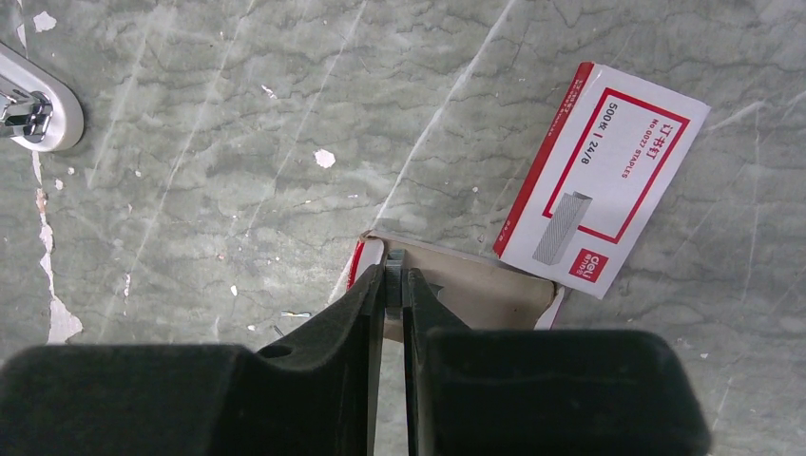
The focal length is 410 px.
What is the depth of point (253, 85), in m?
0.145
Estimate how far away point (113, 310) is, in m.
0.179
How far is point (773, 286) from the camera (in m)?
0.145
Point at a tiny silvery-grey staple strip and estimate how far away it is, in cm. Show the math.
Location: (575, 203)
Edges: (544, 263), (579, 193)
Size in the image = √((579 - 544)² + (263 - 193)²) = 78 px
Actual size ≈ 2.6 cm
Depth = focal length × actual size / size in the image = 410 × 2.6 / 78 = 13.7 cm
